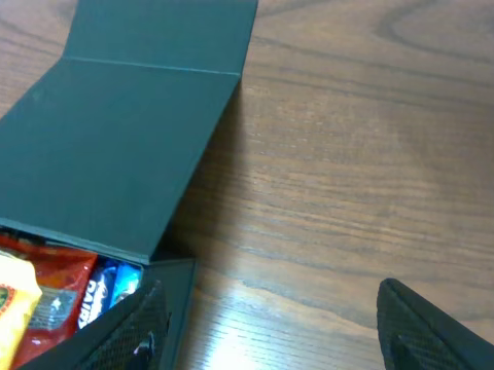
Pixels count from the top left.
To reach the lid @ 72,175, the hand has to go left.
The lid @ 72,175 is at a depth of ten inches.
